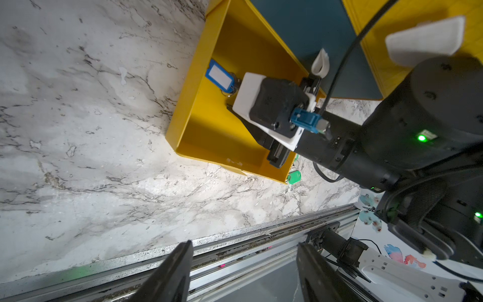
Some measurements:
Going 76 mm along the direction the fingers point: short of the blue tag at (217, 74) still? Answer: Yes.
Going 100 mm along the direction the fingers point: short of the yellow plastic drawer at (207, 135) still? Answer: Yes.
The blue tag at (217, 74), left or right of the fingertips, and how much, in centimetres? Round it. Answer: Maybe 3 cm to the left.
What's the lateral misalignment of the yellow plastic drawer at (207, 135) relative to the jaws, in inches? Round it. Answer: Approximately 2 in to the left.
